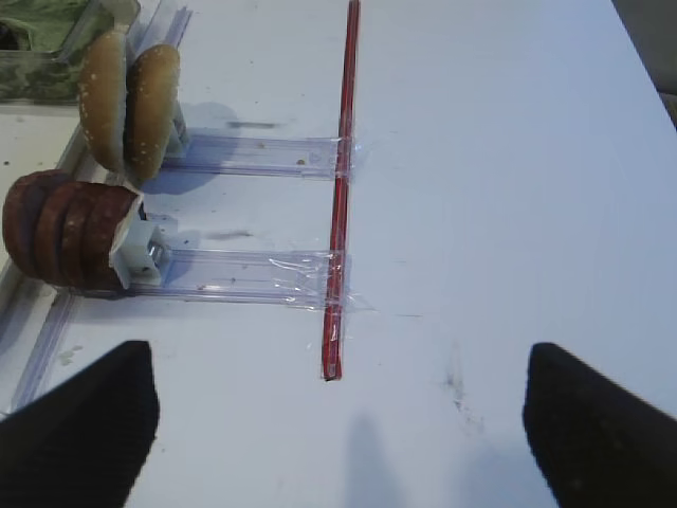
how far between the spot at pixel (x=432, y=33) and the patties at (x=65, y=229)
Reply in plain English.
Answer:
It's about 14.7 in.
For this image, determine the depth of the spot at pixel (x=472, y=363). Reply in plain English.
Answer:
Estimated at 11.9 in.
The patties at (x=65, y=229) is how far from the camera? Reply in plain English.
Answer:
11.1 in from the camera.
